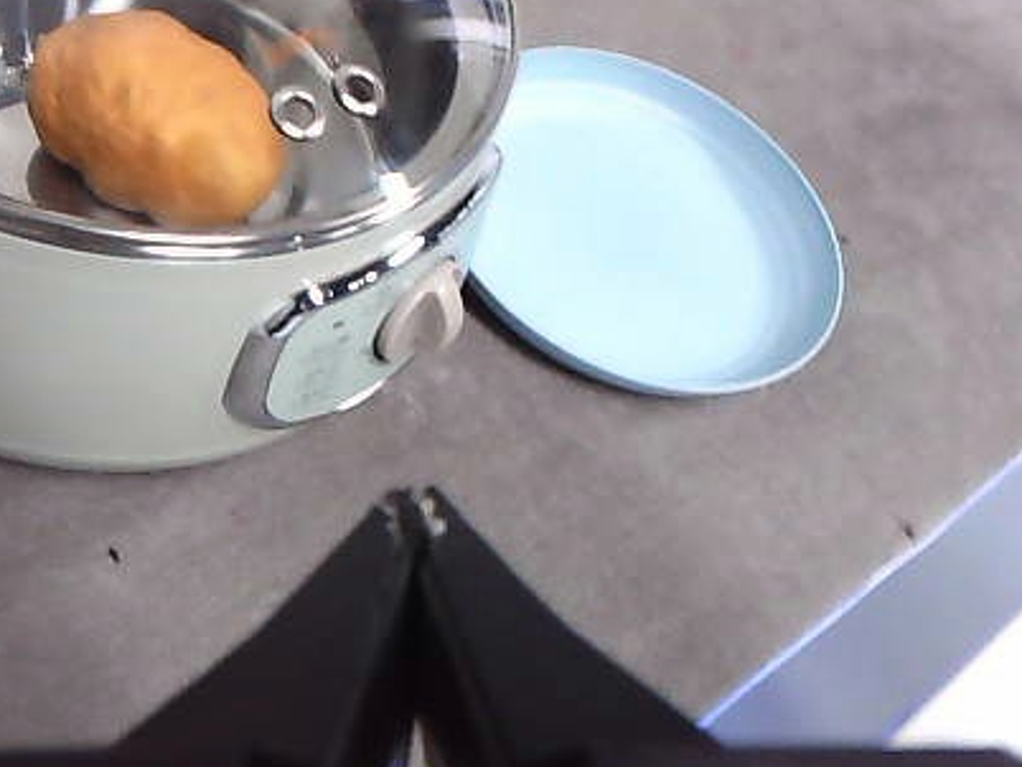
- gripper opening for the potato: 64 millimetres.
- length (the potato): 90 millimetres.
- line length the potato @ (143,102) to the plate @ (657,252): 260 millimetres.
